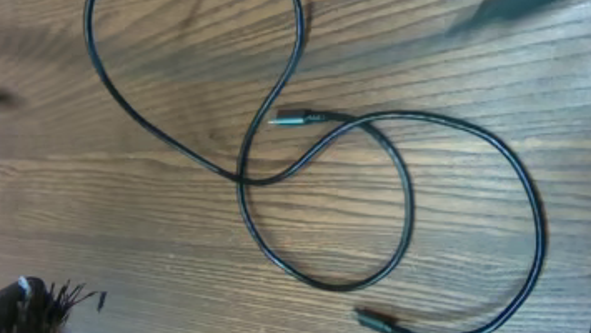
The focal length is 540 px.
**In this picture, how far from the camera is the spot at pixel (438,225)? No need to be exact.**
Approximately 13 in.

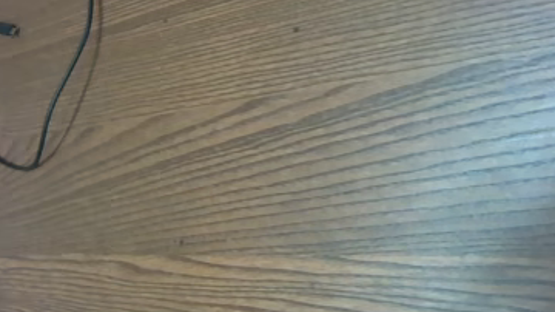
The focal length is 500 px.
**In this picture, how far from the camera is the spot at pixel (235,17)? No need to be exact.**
Approximately 16 in.

